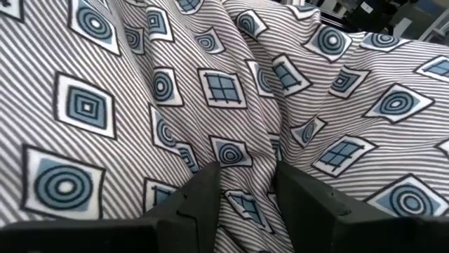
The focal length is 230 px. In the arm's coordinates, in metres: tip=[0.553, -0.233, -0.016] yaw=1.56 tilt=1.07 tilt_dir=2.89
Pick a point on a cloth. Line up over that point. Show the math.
Cloth: pixel (246, 158)
Spot straight below the gripper: (247, 168)
Offset right in the image ≈ -0.005 m
Offset up in the image ≈ 0.000 m
Image right, in the arm's axes = (cos(yaw), sin(yaw)) = (cos(1.56), sin(1.56)) = (0.011, 1.000)
Image up, in the arm's axes = (-sin(yaw), cos(yaw)) = (-1.000, 0.011)
Move = offset right × image right + offset up × image up = -0.005 × (0.011, 1.000) + 0.000 × (-1.000, 0.011) = (0.000, -0.005) m
Target = tip + move = (0.553, -0.233) + (0.000, -0.005) = (0.553, -0.238) m
Distance to move = √(0.000² + (-0.005)²) = 0.005 m
Already lined up (within 0.02 m)? 0.005 < 0.02, so yes
